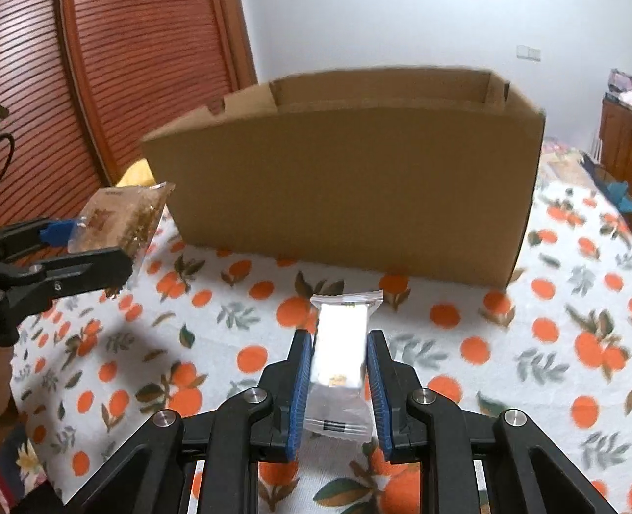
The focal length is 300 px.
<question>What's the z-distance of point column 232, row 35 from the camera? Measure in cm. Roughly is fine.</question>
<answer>It's roughly 102 cm from the lens.</answer>
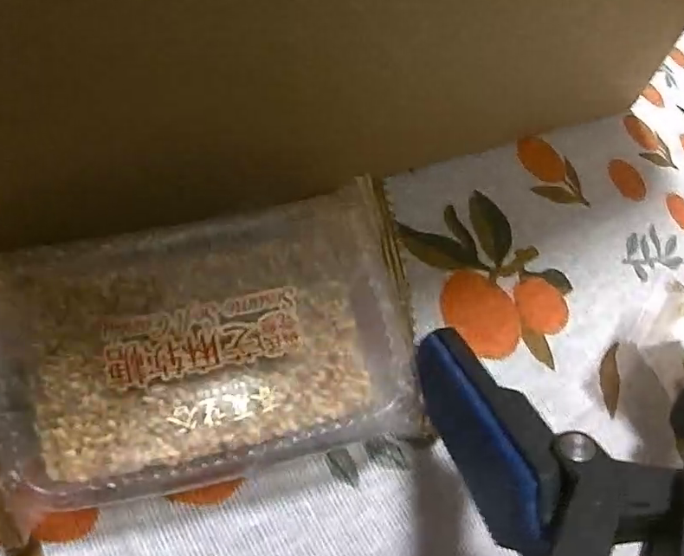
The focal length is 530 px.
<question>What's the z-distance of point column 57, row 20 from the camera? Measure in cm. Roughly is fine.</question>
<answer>It's roughly 6 cm from the lens.</answer>
